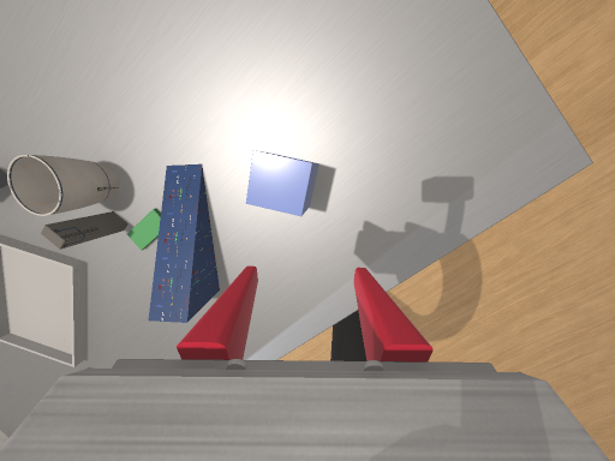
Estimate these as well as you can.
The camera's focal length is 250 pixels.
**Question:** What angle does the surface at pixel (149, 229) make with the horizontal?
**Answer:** 0 degrees

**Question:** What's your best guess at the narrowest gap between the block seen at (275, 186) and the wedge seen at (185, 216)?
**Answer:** 0.079 metres

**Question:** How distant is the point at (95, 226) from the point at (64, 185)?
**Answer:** 0.063 metres

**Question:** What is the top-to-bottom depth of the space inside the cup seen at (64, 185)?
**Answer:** 0.074 metres

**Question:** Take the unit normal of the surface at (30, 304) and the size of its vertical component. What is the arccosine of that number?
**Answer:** 0 degrees

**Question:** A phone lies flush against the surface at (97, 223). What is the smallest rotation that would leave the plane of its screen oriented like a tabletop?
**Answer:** 90 degrees

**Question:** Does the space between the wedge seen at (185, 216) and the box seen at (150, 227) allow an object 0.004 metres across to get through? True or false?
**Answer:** true

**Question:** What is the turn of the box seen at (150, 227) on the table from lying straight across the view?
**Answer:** 38 degrees

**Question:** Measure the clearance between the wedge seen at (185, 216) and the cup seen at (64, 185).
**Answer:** 0.072 metres

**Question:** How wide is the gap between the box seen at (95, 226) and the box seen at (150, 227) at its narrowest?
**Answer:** 0.009 metres

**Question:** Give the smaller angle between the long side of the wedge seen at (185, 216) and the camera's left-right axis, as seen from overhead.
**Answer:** 88 degrees

